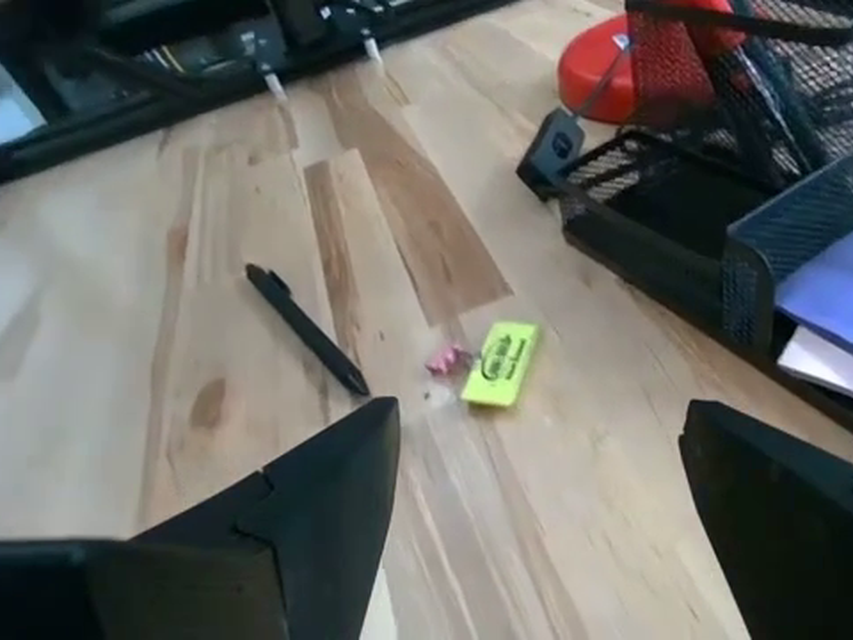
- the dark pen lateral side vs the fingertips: left
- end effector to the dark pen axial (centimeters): 22.3
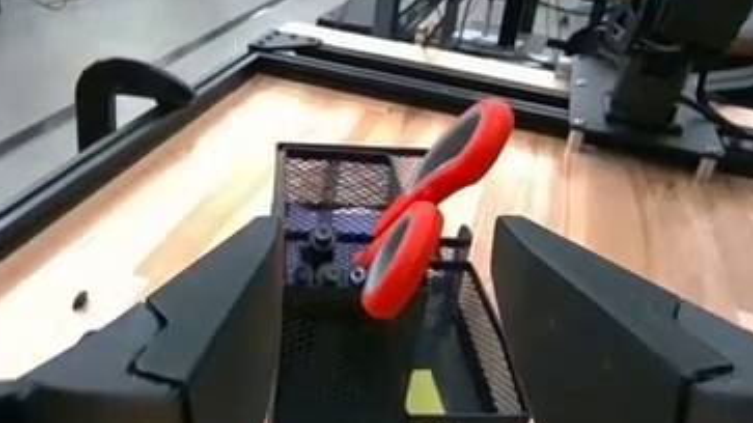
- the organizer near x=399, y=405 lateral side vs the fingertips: right
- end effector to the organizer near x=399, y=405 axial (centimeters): 11.1
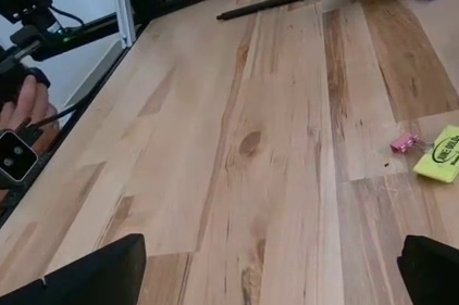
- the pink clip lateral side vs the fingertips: right
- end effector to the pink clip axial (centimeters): 12.9
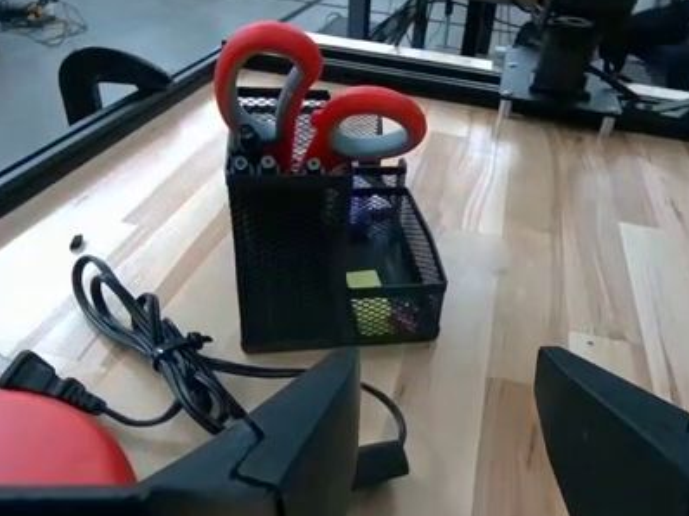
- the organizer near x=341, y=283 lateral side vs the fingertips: left
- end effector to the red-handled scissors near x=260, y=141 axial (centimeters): 13.6
